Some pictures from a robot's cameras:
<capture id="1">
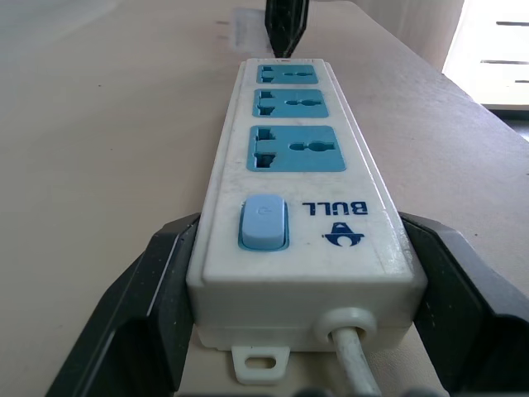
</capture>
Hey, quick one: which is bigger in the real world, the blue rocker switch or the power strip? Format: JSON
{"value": "power strip"}
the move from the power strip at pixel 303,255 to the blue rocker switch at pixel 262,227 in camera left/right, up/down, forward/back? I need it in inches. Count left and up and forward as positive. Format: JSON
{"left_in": 0.4, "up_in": 0.3, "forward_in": 0.1}
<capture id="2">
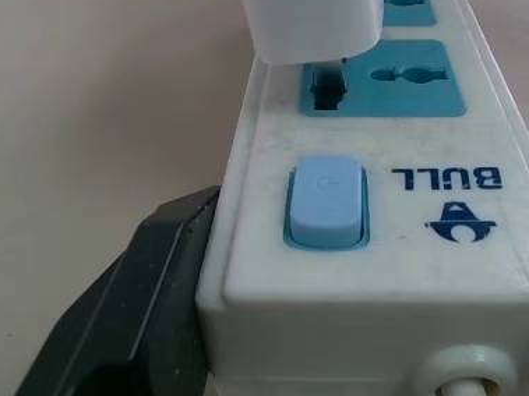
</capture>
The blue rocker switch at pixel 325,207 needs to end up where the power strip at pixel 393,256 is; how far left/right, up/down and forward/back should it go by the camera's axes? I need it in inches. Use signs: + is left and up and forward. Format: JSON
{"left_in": -0.4, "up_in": -0.3, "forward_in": -0.1}
